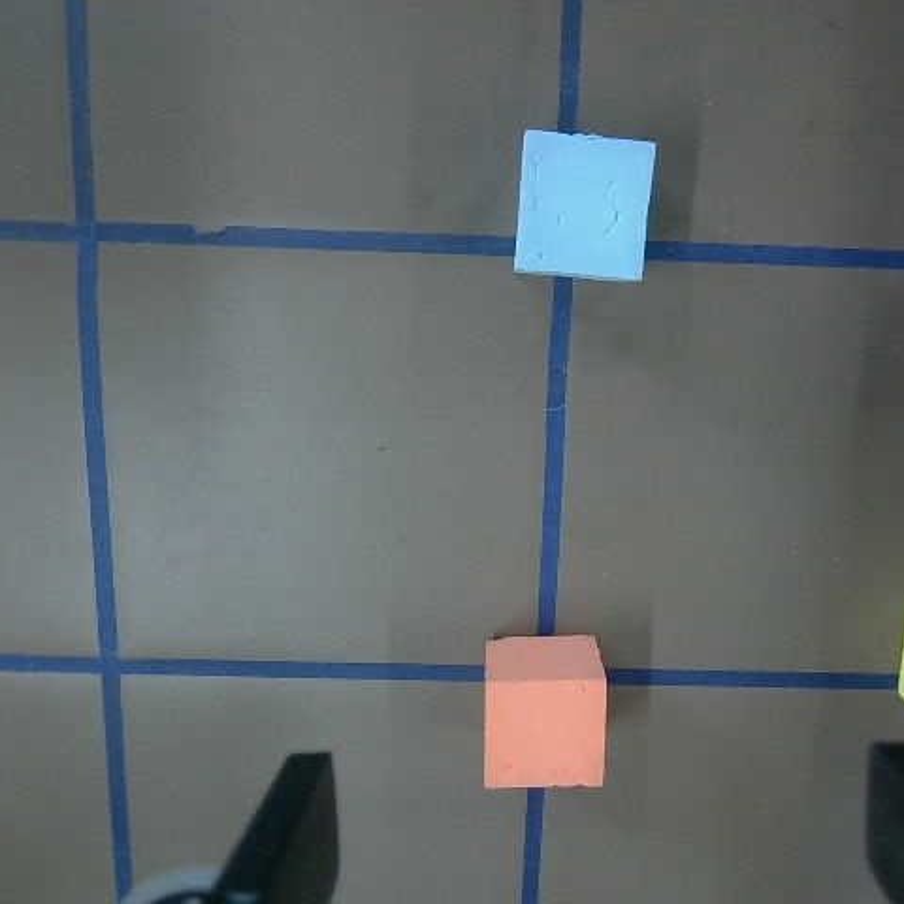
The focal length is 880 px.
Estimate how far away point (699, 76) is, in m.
0.438
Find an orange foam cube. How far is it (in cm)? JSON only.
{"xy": [547, 682], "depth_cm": 43.6}
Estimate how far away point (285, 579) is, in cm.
48.3
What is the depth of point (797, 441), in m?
0.476
